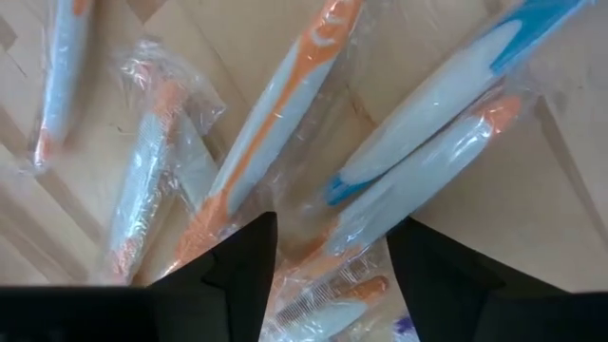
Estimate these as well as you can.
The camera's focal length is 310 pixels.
Based on the wrist camera, what up or down move of the end effector aligns it with the orange-handled toothbrush at (271,123) in inches?
1.5 inches up

How much lateral travel brings the tool tip in line with the orange-handled toothbrush at (271,123) in inches?
0.8 inches left

